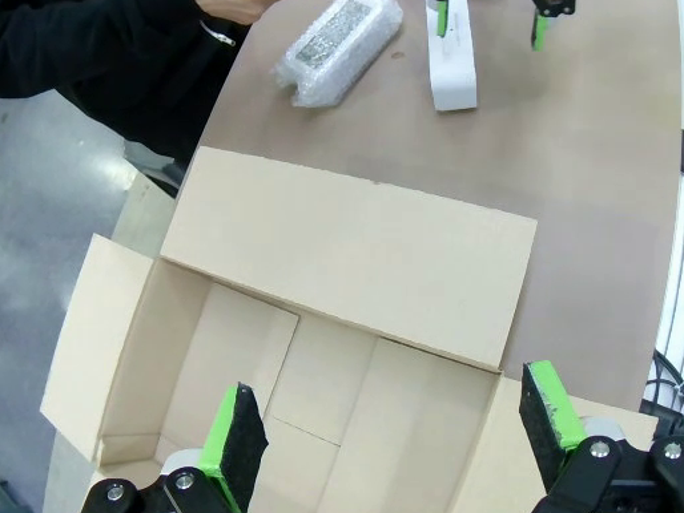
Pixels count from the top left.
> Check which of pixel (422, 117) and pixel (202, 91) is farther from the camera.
Of the pair pixel (422, 117) and pixel (202, 91), the one farther out is pixel (202, 91).
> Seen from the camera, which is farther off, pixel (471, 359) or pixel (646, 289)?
For pixel (471, 359) versus pixel (646, 289), the deeper object is pixel (646, 289).
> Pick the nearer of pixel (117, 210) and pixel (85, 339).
In the comparison between pixel (117, 210) and pixel (85, 339), the closer to the camera is pixel (85, 339).
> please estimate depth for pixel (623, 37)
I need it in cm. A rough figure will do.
From the lens, pixel (623, 37) is about 48 cm away.
